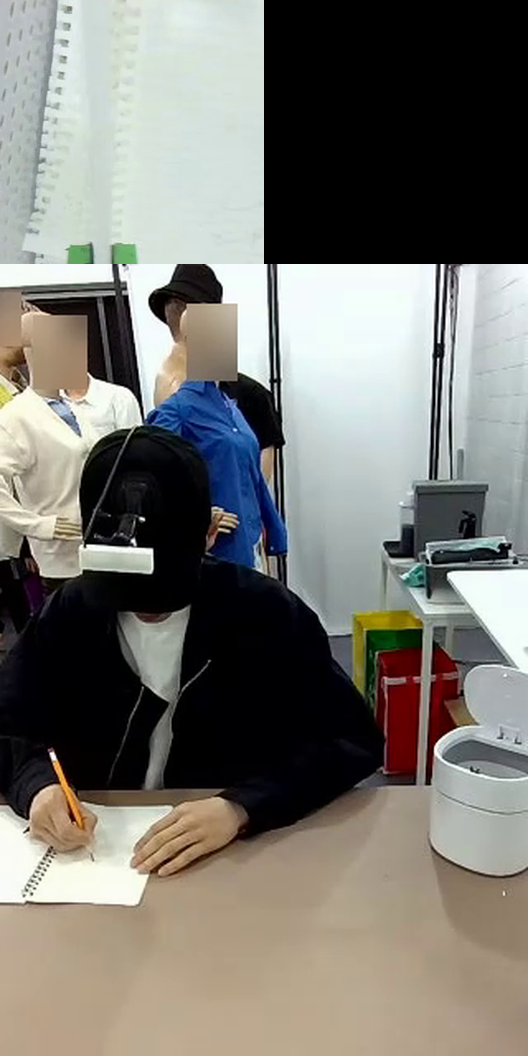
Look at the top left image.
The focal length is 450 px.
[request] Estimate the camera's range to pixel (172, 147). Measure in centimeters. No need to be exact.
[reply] 24 cm
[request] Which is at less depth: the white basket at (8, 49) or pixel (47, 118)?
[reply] the white basket at (8, 49)
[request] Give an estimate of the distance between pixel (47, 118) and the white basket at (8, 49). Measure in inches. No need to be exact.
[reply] 3 in
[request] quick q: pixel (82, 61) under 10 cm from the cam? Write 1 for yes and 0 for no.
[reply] 0
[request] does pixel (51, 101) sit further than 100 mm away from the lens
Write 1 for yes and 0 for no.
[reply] 1
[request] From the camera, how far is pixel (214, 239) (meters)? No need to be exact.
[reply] 0.25 m
